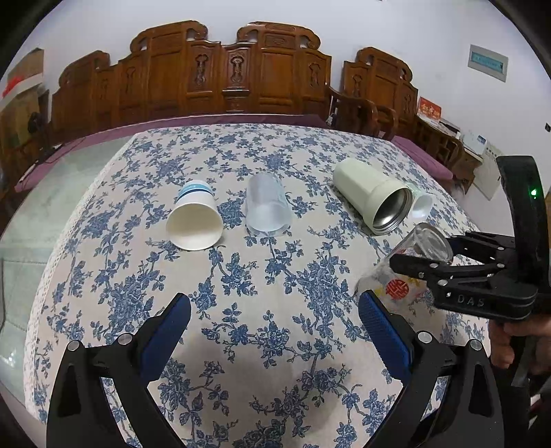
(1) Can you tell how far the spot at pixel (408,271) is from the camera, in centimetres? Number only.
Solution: 15.3
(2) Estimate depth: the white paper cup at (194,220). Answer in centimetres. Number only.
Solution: 23.8
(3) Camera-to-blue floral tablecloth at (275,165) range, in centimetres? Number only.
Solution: 43.8
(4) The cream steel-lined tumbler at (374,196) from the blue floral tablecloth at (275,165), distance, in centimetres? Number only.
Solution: 23.4
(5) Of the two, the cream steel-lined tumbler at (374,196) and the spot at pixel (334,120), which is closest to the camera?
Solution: cream steel-lined tumbler at (374,196)
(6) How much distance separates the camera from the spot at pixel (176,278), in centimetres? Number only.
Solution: 22.6
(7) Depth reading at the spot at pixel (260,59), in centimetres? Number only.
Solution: 96.0
